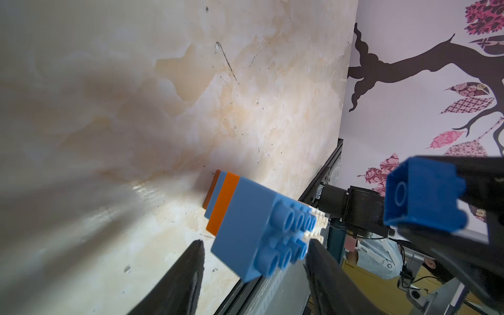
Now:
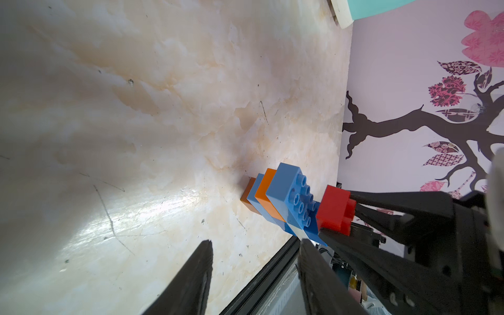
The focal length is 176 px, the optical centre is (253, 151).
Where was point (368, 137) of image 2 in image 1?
[377, 83]
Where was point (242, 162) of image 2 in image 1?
[195, 155]
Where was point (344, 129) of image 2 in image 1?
[349, 75]
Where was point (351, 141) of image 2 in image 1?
[357, 90]
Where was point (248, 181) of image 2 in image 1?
[212, 179]
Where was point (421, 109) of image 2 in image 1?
[451, 40]
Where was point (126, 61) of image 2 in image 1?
out of view
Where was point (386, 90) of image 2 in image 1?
[407, 17]
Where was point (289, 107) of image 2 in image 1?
[275, 51]
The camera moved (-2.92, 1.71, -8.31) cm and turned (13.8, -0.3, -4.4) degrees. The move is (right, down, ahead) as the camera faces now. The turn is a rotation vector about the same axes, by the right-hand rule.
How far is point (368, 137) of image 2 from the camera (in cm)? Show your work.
In image 1: (377, 83)
Lens distortion: small
Without the rotation = (377, 83) rotated by (-13.8, 0.3, 4.4) degrees = (375, 137)
Disparity in x = 375 - 368 = 7 px, too small to triangulate
Depth ≈ 64.7 cm
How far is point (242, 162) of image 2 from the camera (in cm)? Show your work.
In image 1: (195, 155)
Lens distortion: small
Without the rotation = (195, 155) rotated by (-13.8, 0.3, 4.4) degrees = (192, 194)
Disparity in x = 192 - 242 = -50 px
Pixels from centre = 192 - 253 = -61 px
Depth = (focal length × move right - pixels from centre × move ahead) / disparity = (176 × (-2.92) - (-61) × (-8.31)) / (-50) = (-513.92 - 506.91) / (-50) = -1020.83 / (-50) = 20.4 cm
